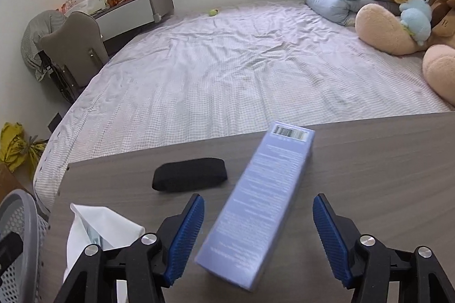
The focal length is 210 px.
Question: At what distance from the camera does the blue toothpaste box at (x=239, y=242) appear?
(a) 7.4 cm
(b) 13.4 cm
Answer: b

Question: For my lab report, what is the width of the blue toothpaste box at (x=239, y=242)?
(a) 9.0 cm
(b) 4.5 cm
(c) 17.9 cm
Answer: b

